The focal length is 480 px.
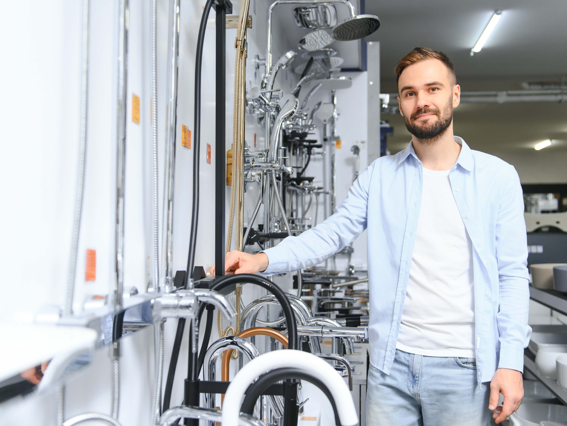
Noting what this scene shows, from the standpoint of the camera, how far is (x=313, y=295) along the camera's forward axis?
3013mm

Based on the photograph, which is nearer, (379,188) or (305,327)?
(305,327)

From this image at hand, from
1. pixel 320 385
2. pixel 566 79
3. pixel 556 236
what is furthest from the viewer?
pixel 566 79

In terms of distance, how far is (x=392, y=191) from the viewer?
4.52ft

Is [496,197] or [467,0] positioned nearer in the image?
[496,197]

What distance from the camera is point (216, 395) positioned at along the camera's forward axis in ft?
4.33

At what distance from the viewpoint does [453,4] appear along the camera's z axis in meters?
4.57

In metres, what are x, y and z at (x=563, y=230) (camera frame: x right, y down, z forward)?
(3.83, 0.24, 6.54)

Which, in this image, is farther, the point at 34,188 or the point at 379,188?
the point at 379,188

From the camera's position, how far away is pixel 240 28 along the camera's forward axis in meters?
1.44

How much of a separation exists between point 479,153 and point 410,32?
4.53 meters

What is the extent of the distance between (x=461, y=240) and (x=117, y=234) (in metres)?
0.88

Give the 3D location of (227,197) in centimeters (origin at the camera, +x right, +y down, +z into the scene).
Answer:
(-20, -6, 175)

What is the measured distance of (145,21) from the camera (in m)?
1.03

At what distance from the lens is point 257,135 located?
7.76ft

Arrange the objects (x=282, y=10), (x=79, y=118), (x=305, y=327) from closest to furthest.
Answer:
(x=79, y=118)
(x=305, y=327)
(x=282, y=10)

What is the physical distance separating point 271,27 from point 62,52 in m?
1.44

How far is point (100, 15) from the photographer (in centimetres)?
86

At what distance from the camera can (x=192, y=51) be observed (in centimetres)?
133

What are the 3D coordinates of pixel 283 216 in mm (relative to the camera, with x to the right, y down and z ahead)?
(-2, 15, 2278)

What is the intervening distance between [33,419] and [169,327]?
1.68 feet

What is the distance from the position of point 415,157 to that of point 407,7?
3866 mm

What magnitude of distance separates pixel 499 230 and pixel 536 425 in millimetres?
1208
